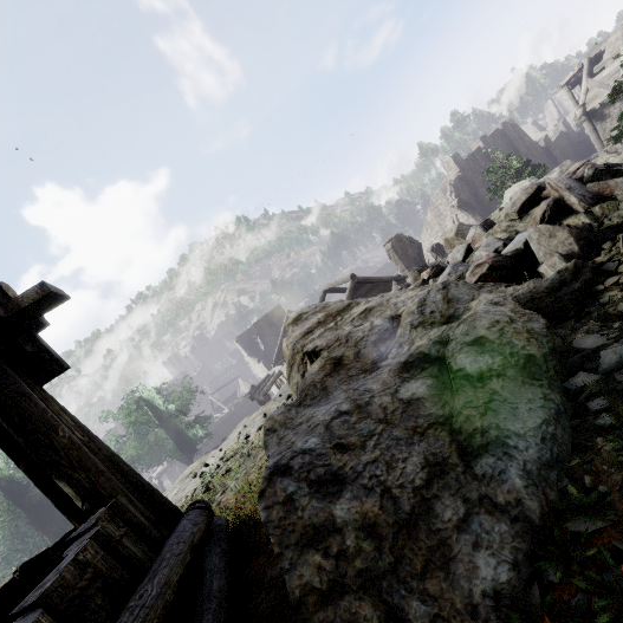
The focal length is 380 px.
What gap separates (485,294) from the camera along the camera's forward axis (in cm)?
349

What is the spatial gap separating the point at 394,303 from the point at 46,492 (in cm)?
389

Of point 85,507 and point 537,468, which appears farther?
point 85,507

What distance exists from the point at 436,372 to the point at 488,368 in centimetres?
38

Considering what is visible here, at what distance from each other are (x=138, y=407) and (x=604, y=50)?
4659 cm

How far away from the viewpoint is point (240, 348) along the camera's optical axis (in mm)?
46806

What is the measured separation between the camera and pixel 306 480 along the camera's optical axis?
201 cm

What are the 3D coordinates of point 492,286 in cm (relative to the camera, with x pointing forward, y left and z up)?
(380, -186, 25)

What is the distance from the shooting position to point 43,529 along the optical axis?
87.8 ft

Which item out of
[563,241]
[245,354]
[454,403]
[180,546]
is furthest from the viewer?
[245,354]

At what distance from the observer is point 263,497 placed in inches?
79.2

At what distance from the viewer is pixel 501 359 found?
236 cm

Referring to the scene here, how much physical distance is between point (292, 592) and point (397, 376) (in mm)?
1497

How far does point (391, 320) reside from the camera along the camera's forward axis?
11.9 feet

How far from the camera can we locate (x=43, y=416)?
10.2 ft

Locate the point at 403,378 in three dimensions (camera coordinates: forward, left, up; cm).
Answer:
(267, -67, -49)

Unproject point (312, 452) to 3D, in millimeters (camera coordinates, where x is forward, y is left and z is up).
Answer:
(2156, -13, -811)

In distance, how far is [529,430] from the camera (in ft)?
6.51

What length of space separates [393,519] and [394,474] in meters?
0.23

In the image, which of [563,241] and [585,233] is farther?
[585,233]

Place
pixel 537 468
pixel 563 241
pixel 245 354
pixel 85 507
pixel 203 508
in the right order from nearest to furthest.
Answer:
pixel 537 468
pixel 85 507
pixel 203 508
pixel 563 241
pixel 245 354

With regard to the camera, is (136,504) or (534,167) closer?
(136,504)

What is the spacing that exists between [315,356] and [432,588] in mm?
2182
